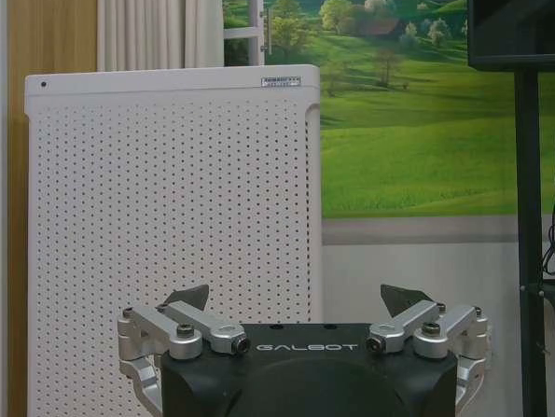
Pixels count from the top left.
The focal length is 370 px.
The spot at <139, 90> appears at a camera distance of 664 millimetres.
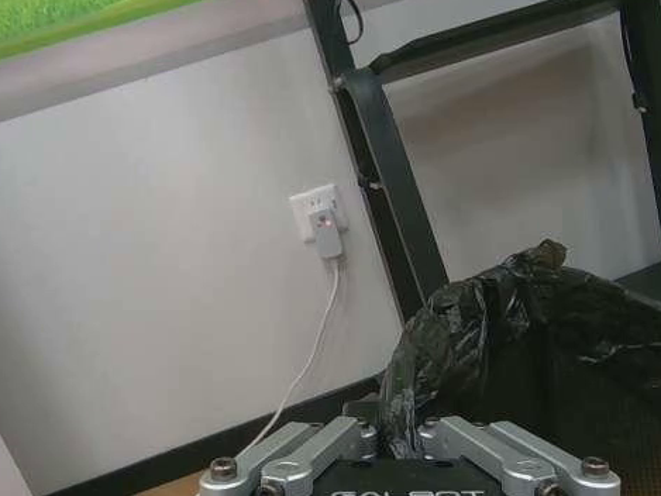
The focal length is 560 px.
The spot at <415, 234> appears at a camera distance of 726 millimetres.
